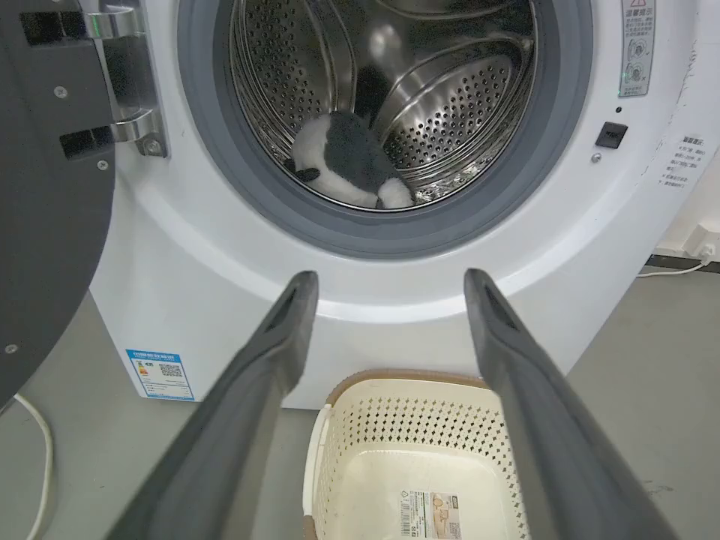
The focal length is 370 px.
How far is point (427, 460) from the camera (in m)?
0.536
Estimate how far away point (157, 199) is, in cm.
35.1
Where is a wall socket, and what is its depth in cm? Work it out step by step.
Location: (710, 235)
Edges: (696, 257), (718, 224)
Size in the image = sqrt((718 - 696)**2 + (257 - 224)**2) = 40 px
Physical size ~ 10.6 cm
Depth = focal length * physical size / size in the image = 370 * 10.6 / 40 = 98.0 cm
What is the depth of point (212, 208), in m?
0.366
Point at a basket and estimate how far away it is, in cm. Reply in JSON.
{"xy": [410, 469], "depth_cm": 52.3}
